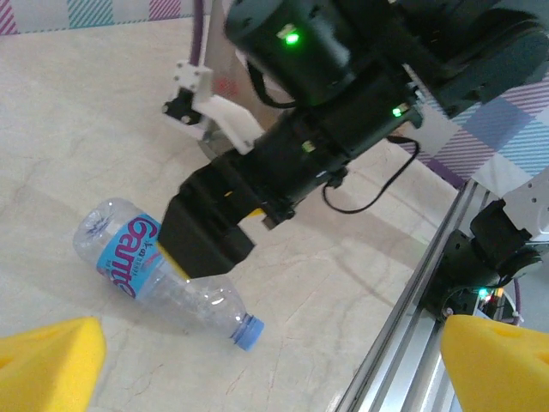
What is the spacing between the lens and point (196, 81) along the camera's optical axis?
22.5cm

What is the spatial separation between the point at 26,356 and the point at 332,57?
0.17 m

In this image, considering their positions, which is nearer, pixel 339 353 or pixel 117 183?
pixel 339 353

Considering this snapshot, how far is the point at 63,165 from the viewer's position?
41.2cm

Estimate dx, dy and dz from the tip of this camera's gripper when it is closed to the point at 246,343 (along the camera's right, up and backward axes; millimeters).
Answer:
(-23, -100, -239)

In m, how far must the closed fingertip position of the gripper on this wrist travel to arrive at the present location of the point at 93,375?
0.05

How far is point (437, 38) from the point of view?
0.582ft

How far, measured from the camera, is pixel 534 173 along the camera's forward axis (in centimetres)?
66.8

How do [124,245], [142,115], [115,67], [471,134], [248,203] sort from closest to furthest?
[248,203], [124,245], [142,115], [115,67], [471,134]

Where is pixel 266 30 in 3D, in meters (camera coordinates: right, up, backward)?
(-0.001, 0.081, -0.154)

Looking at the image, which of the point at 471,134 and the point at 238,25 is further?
the point at 471,134

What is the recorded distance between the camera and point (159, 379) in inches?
11.98

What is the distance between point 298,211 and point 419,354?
0.796 feet

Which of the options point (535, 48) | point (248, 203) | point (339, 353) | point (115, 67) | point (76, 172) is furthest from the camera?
point (115, 67)

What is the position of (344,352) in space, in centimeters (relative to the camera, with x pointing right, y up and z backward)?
(8.5, -16.5, -38.2)

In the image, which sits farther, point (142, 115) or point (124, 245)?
point (142, 115)

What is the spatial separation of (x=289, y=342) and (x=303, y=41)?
30.8 cm

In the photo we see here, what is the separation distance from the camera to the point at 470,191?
0.70 meters

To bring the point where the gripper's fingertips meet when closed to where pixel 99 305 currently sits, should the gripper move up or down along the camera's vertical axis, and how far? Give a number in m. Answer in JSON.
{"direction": "down", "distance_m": 0.061}

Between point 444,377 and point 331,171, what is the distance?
0.34 m

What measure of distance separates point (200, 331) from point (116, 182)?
0.706 ft

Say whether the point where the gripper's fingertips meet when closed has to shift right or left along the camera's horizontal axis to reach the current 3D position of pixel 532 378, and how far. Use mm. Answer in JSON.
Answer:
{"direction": "right", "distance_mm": 49}

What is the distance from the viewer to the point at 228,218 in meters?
0.22

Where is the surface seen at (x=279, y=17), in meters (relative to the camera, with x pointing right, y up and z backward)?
(0.004, 0.085, -0.150)

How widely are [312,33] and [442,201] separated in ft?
1.91

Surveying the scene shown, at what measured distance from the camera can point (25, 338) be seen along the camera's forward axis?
76 mm

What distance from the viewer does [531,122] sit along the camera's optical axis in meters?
0.63
